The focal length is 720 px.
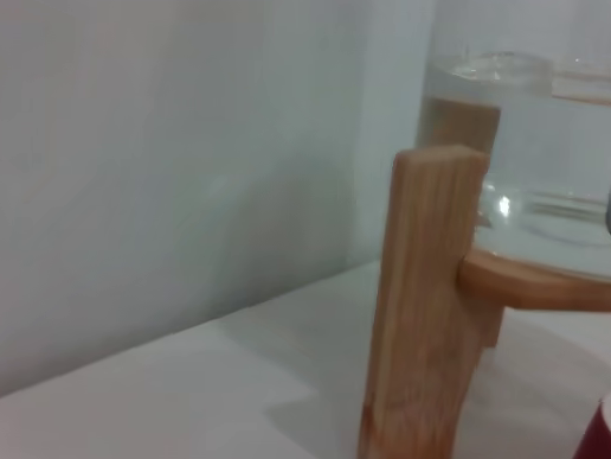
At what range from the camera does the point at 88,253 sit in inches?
14.03

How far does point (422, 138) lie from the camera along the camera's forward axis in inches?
11.57

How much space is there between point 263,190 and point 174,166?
0.215ft

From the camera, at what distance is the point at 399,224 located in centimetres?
25.0

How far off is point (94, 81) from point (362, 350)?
0.640ft

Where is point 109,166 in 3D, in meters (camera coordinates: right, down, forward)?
(-0.094, -0.030, 0.349)

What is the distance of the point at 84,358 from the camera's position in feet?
1.228

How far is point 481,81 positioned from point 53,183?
0.638ft

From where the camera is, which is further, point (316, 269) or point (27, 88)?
point (316, 269)

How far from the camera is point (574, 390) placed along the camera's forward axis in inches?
14.69

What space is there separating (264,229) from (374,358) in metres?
0.177

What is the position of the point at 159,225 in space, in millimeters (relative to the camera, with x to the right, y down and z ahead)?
(-77, -2, 380)

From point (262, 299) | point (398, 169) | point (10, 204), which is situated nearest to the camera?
point (398, 169)

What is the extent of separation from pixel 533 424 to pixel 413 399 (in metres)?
0.097

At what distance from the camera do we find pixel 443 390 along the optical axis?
285mm

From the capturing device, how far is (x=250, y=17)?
0.376 metres

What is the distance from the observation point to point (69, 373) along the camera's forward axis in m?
0.354

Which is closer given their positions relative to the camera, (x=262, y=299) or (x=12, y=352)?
(x=12, y=352)

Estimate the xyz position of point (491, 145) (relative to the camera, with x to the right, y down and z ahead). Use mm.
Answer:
(67, -30, 260)

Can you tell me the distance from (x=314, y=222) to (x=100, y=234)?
15.0cm

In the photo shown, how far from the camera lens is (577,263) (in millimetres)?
254

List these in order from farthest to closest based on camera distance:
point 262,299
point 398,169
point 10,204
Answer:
point 262,299 > point 10,204 > point 398,169

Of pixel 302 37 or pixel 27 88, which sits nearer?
pixel 27 88
